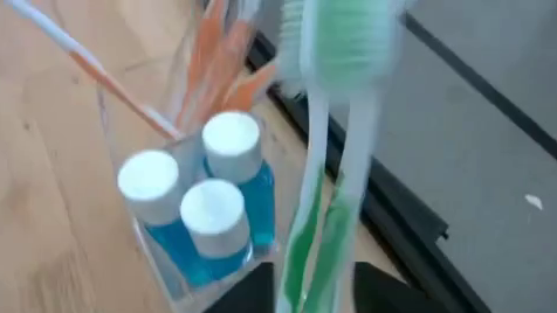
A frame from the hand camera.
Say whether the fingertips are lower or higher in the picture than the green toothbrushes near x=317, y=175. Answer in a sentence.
In the picture, the fingertips appear lower than the green toothbrushes near x=317, y=175.
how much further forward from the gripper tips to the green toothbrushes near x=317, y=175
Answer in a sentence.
Looking down the gripper's axis, the fingertips are behind the green toothbrushes near x=317, y=175 by 1.6 cm.
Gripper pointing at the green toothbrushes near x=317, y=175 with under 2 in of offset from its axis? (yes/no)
yes
